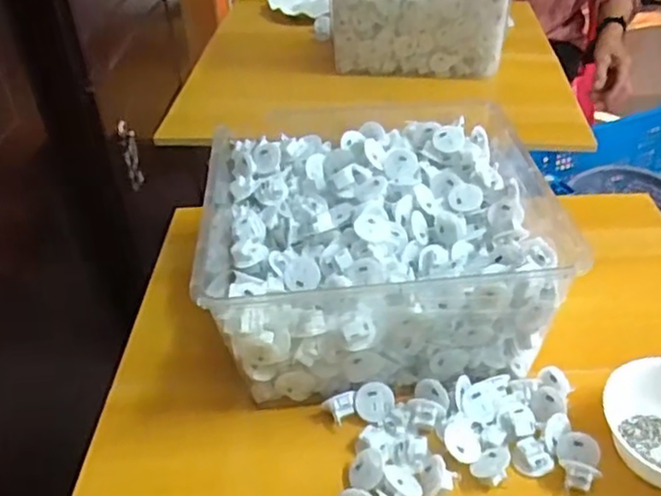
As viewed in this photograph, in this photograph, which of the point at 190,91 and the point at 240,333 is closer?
the point at 240,333

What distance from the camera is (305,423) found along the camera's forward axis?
0.57m

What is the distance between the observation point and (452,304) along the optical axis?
0.52m

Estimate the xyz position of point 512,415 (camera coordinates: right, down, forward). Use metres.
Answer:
(0.150, 0.138, 0.543)

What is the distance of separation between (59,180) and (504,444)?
54.1 cm

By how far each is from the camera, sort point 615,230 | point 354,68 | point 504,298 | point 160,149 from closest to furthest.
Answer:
1. point 504,298
2. point 615,230
3. point 160,149
4. point 354,68

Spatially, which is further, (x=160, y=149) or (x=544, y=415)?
(x=160, y=149)

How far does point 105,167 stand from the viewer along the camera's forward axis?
0.81 meters

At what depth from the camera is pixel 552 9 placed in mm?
1338

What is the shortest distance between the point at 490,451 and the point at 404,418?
74 millimetres

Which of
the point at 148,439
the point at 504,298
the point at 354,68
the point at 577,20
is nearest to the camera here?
the point at 504,298

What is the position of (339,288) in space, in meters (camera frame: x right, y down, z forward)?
(0.008, 0.035, 0.578)

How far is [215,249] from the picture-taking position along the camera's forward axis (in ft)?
1.99

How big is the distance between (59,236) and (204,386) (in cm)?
27.9

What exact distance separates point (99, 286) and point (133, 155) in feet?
0.54

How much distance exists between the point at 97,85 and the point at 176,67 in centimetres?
27.7

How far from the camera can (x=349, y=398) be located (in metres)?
0.56

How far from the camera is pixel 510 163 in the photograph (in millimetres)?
660

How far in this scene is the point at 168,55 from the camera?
960mm

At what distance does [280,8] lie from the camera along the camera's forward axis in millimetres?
1189

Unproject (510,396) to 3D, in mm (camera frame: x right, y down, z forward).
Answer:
(152, 125, 557)

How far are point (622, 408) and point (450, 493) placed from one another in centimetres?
16.8
